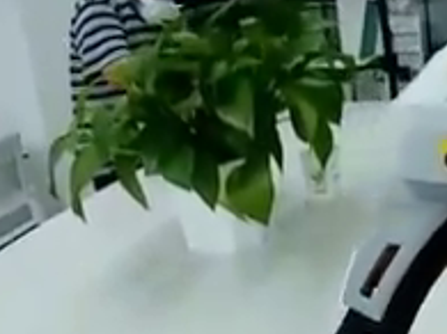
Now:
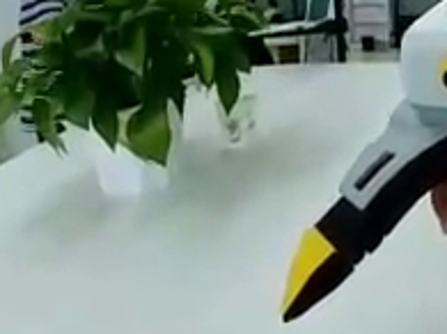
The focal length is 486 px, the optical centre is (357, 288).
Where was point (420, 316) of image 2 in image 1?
out of view
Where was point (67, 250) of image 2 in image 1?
[167, 313]
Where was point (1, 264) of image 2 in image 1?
[91, 326]
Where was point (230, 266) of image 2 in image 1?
out of view
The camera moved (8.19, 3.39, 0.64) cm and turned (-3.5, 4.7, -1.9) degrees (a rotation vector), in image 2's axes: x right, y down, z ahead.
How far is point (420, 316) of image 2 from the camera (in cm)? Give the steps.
Match in image 1: out of view, so can't triangulate
Estimated depth ≈ 37.9 cm
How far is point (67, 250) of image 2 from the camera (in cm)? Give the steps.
Match in image 1: (167, 313)
Lens distortion: too large to triangulate
Estimated depth ≈ 49.8 cm
